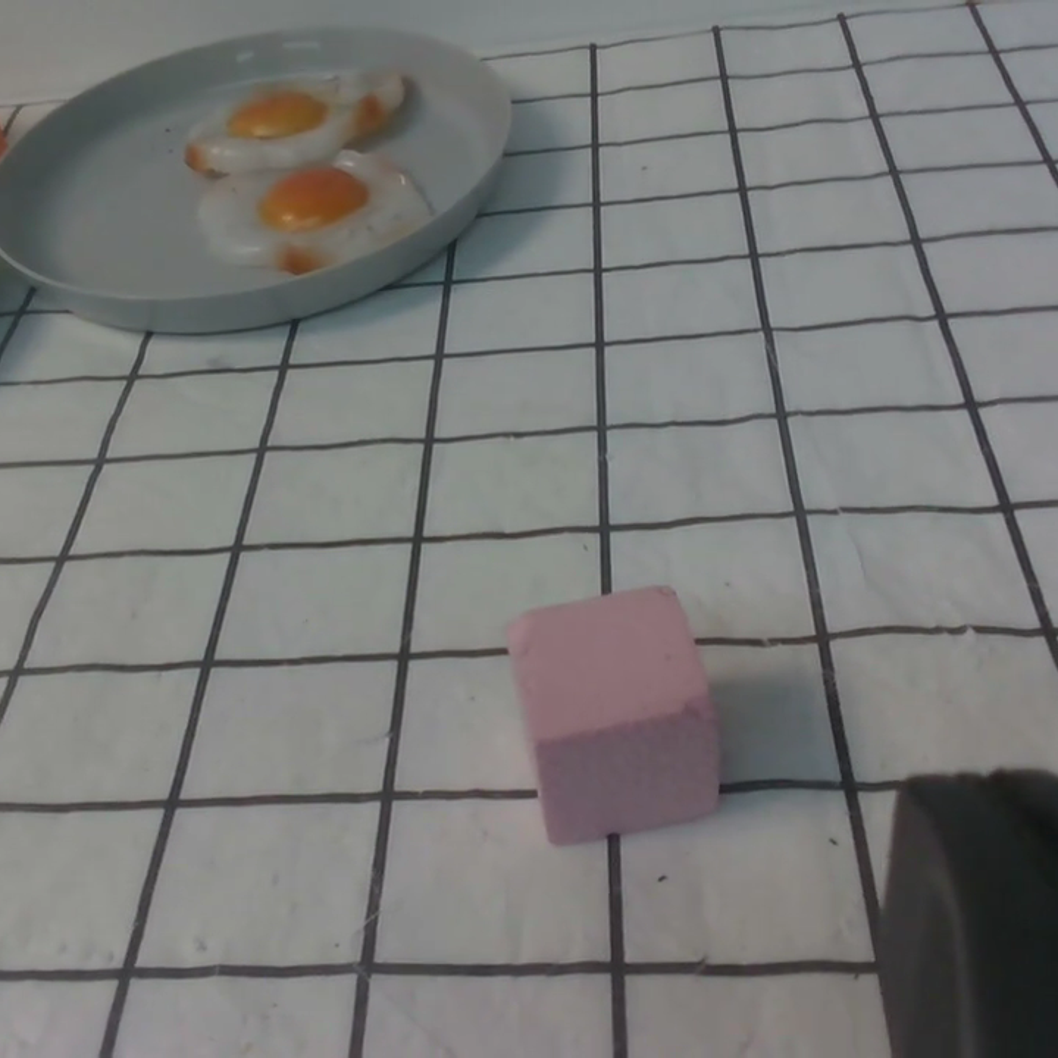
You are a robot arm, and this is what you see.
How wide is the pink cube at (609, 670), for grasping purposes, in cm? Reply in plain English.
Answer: The physical width of the pink cube at (609, 670) comes out to 3.4 cm.
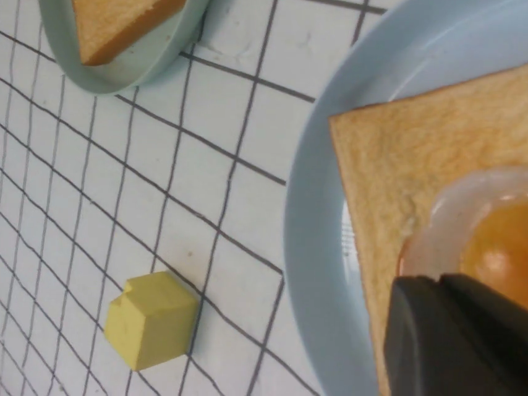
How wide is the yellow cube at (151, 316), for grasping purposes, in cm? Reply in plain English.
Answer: The physical width of the yellow cube at (151, 316) comes out to 5.0 cm.
